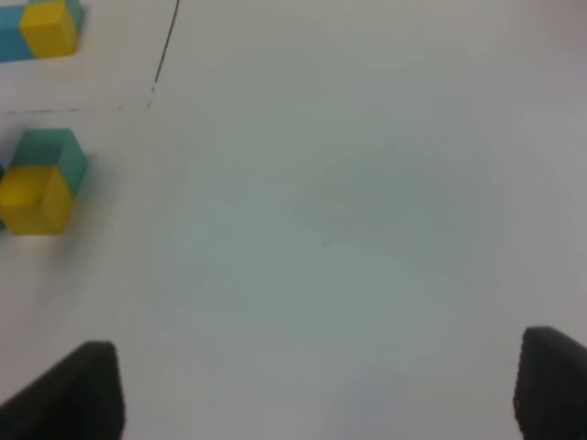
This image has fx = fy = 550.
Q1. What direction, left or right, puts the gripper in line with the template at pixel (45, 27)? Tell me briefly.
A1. Hmm, left.

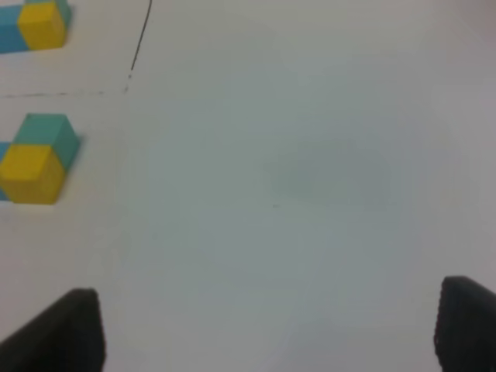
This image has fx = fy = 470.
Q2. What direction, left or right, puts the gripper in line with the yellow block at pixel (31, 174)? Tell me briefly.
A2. Hmm, left.

